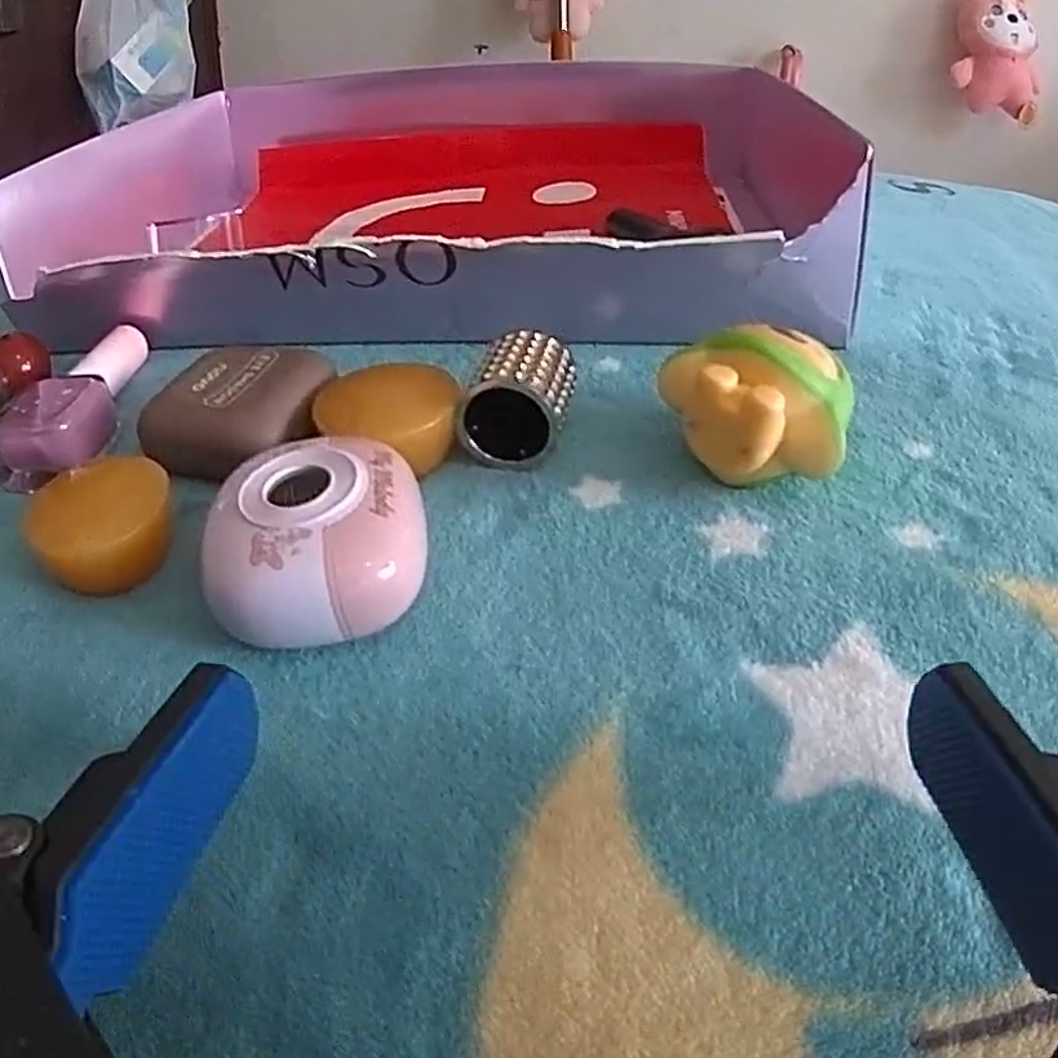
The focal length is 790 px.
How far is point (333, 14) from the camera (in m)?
1.232
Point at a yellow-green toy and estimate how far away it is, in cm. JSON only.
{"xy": [760, 420], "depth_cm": 16.3}
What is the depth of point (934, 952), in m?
0.087
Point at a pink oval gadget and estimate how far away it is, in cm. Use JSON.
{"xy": [314, 543], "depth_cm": 13.4}
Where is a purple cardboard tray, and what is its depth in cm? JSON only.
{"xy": [450, 304], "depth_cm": 23.4}
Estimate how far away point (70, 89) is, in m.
0.777
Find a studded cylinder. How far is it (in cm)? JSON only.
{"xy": [521, 401], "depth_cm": 18.6}
